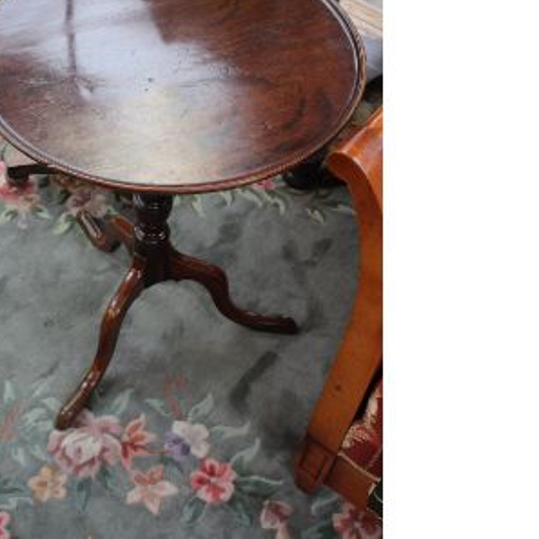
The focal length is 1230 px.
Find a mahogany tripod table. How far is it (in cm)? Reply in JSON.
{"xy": [164, 89], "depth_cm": 192.4}
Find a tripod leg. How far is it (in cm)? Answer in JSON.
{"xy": [106, 343], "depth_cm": 227.1}
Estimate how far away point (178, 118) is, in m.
1.881
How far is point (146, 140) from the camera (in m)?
1.849
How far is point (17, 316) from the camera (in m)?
2.461
